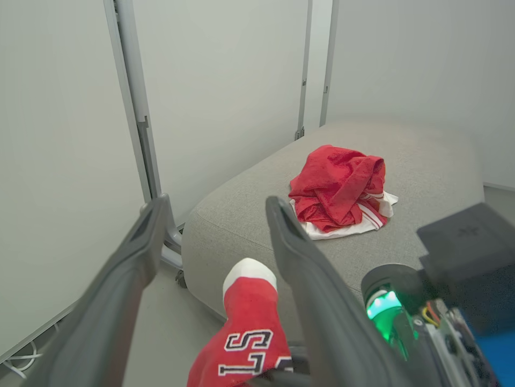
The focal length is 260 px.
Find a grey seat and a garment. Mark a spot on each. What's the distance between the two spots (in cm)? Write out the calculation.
Grey seat: pixel (432, 167), depth ≈ 66.1 cm
Garment: pixel (342, 203), depth ≈ 45.7 cm
Offset in the image plane ≈ 33.9 cm
Depth offset = 66.1 - 45.7 = 20.4 cm
Straight-line distance = √(offset in the image plane² + depth offset²) = √(33.9² + 20.4²) = 39.6 cm
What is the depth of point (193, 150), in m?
0.945
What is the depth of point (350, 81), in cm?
132.9
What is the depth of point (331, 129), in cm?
103.2
